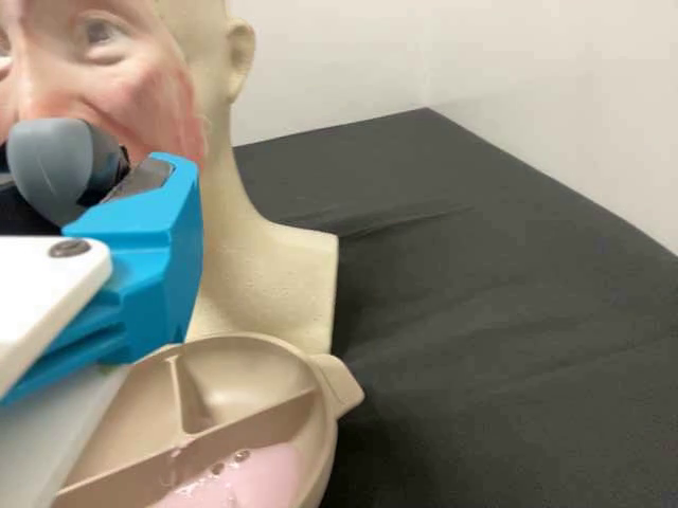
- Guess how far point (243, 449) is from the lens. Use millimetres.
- 281 millimetres
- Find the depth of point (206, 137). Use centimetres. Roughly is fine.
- 29 centimetres
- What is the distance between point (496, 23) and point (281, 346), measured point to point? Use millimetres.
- 576 millimetres
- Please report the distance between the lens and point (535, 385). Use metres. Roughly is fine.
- 0.31 metres
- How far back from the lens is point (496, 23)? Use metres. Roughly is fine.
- 0.65 metres
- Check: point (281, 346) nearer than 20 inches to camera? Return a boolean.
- true
